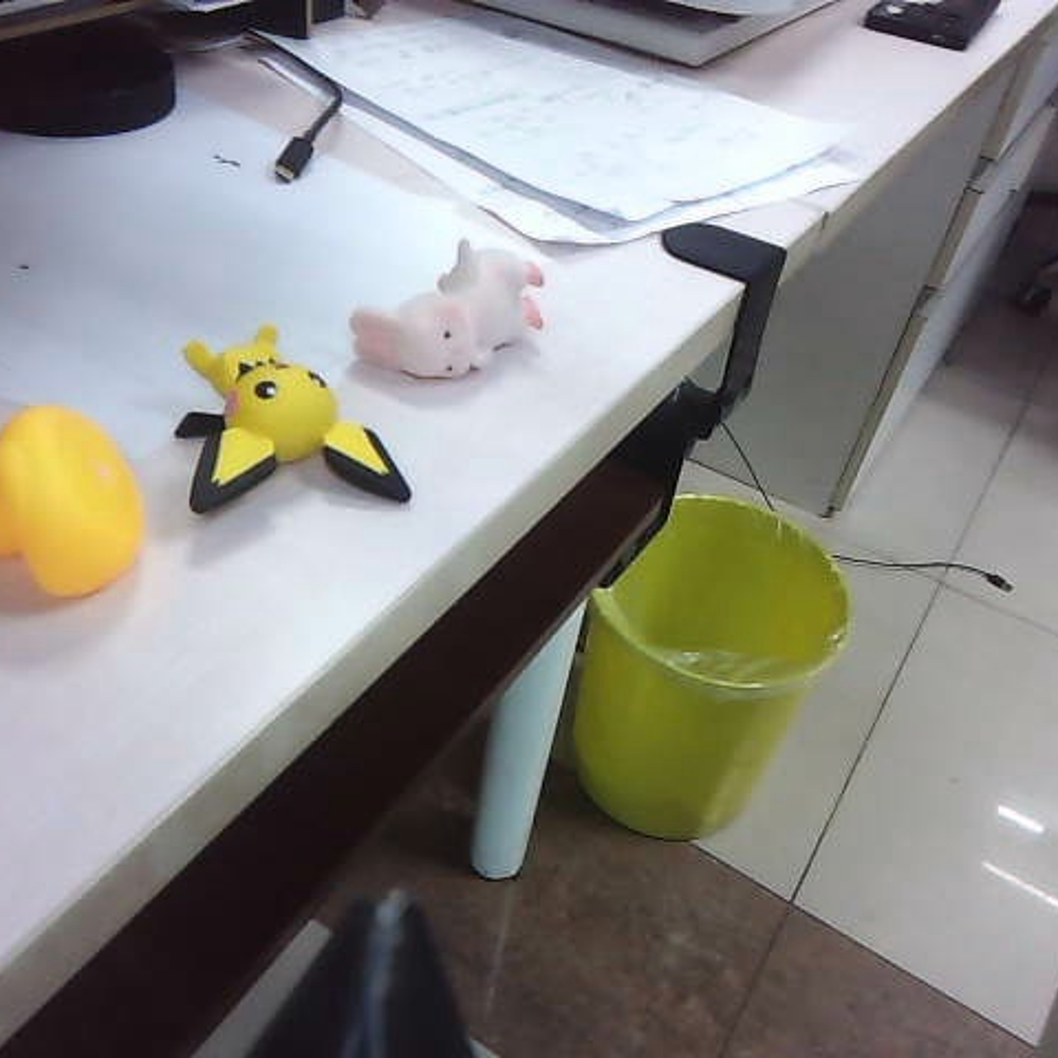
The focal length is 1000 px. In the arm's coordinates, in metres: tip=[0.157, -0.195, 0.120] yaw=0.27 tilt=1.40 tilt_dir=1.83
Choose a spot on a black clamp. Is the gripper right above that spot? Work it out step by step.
Black clamp: pixel (735, 254)
Going straight down, the gripper lands: below the image
Offset right in the image ≈ 0.120 m
Offset up in the image ≈ 0.378 m
Image right, in the arm's axes = (cos(yaw), sin(yaw)) = (cos(0.27), sin(0.27)) = (0.964, 0.267)
Image up, in the arm's axes = (-sin(yaw), cos(yaw)) = (-0.267, 0.964)
Move = offset right · image right + offset up · image up = 0.120 · (0.964, 0.267) + 0.378 · (-0.267, 0.964) = (0.015, 0.396) m
New position = tip + move = (0.157, -0.195) + (0.015, 0.396) = (0.172, 0.201) m
Distance to move = √(0.015² + 0.396²) = 0.396 m
Lined up (within 0.02 m)? 0.396 ≥ 0.02, so no
